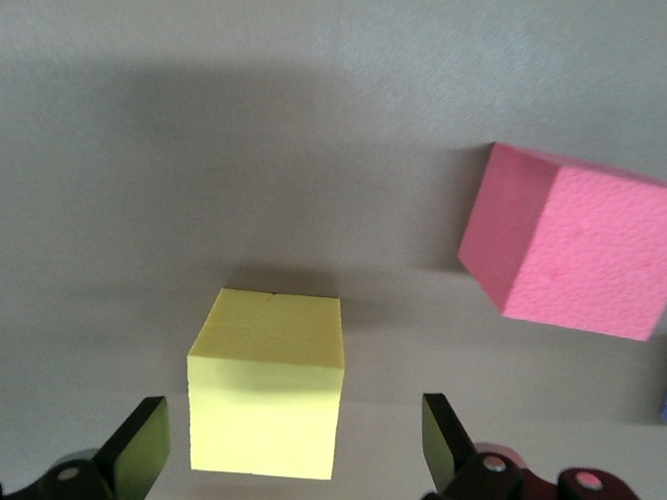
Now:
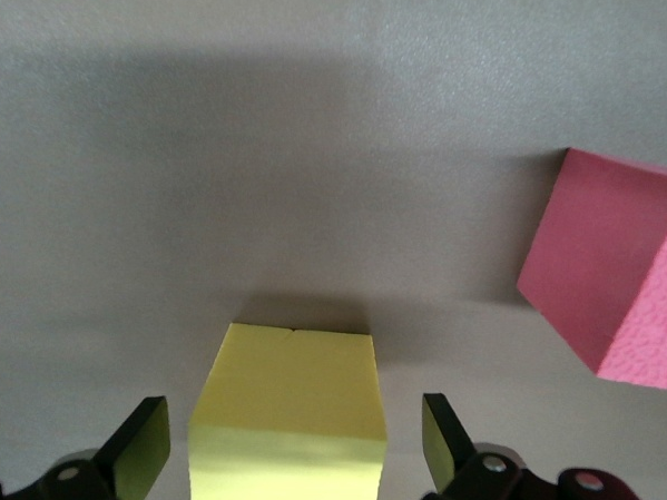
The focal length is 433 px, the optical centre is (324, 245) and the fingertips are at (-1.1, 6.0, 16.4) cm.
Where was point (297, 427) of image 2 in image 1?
[275, 358]
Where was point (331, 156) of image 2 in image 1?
[303, 148]
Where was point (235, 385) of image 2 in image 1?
[225, 332]
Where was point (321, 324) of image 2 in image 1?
[297, 289]
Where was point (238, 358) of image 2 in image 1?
[228, 313]
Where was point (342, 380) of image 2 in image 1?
[312, 329]
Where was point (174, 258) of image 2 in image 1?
[174, 234]
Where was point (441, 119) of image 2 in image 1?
[392, 118]
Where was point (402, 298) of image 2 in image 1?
[364, 267]
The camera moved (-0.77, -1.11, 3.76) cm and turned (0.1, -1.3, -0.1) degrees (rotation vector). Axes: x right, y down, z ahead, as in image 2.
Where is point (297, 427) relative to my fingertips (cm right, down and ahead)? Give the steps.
Same point in image 1: (275, 358)
Lens distortion: small
With the camera's turn undone = (275, 358) rotated by (-0.1, 1.3, 0.1) degrees = (285, 358)
Shift in y = 358 - 427 = -69 px
Pixels from centre = 358 - 245 = 113 px
Depth = (focal length * move down - pixels from centre * move ahead) / shift = (433 * (-1.11) - 113 * 3.76) / (-69) = (-480.63 - 424.88) / (-69) = -905.51 / (-69) = 13.1 cm
Right of the camera = (x - centre x) * depth / focal length = (297 - 324) * 13.1 / 433 = -0.8 cm
Down from the camera = (y - centre y) * depth / focal length = (427 - 245) * 13.1 / 433 = 5.5 cm
Offset = (right, down, depth) - fingertips = (-0.8, 5.5, 13.1) - (-1.1, 6.0, 16.4) = (0.3, -0.5, -3.3) cm
Would closing now pinch that exact spot? maybe
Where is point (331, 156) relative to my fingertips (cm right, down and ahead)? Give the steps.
Same point in image 1: (303, 148)
Lens distortion: small
With the camera's turn undone = (303, 148) rotated by (-0.1, 1.3, 0.1) degrees = (313, 149)
Shift in x = 313 - 331 = -18 px
Pixels from centre = 313 - 324 = -11 px
Depth = (focal length * move right - pixels from centre * move ahead) / shift = (433 * (-0.77) - (-11) * 3.76) / (-18) = (-333.41 - (-41.36)) / (-18) = -292.05 / (-18) = 16.2 cm
Right of the camera = (x - centre x) * depth / focal length = (331 - 324) * 16.2 / 433 = 0.3 cm
Down from the camera = (y - centre y) * depth / focal length = (156 - 245) * 16.2 / 433 = -3.3 cm
Offset = (right, down, depth) - fingertips = (0.3, -3.3, 16.2) - (-1.1, 6.0, 16.4) = (1.4, -9.3, -0.2) cm
Would closing now pinch that exact spot? no
